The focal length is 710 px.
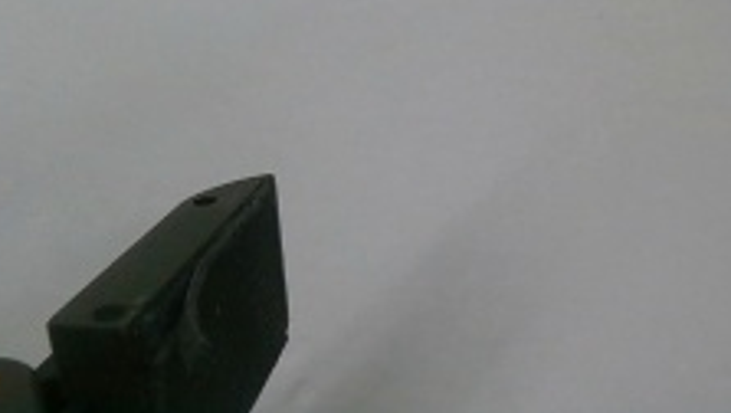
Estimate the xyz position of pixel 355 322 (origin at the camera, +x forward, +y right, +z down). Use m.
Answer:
(0.157, -0.002, 0.025)

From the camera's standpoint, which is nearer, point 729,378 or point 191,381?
point 191,381

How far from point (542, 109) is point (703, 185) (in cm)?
5.0

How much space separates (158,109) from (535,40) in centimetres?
10.6

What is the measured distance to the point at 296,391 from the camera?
5.83 inches

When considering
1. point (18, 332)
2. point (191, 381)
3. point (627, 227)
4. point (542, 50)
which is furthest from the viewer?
point (542, 50)

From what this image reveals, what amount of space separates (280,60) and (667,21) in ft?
0.41

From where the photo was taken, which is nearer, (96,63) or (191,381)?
(191,381)

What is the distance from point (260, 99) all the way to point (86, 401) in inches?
4.85

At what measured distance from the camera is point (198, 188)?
17.0 cm

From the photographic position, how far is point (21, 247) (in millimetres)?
158

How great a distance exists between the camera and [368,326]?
15.7 cm

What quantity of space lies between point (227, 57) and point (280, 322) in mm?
108

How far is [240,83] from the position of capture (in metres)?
0.19

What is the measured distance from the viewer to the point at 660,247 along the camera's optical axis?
17.5cm

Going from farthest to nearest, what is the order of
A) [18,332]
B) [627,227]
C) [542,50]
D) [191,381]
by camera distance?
1. [542,50]
2. [627,227]
3. [18,332]
4. [191,381]

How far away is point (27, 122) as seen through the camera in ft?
0.57

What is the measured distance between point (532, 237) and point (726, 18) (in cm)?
12.1

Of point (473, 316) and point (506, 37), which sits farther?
point (506, 37)

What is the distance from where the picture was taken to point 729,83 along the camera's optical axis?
0.687 ft

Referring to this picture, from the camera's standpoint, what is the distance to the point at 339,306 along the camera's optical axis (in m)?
0.16

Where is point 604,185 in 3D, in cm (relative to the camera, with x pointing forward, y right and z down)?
(18.3, 6.4, -0.6)

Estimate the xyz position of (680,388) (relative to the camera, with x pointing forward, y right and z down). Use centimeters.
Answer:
(15.6, 7.3, 4.3)
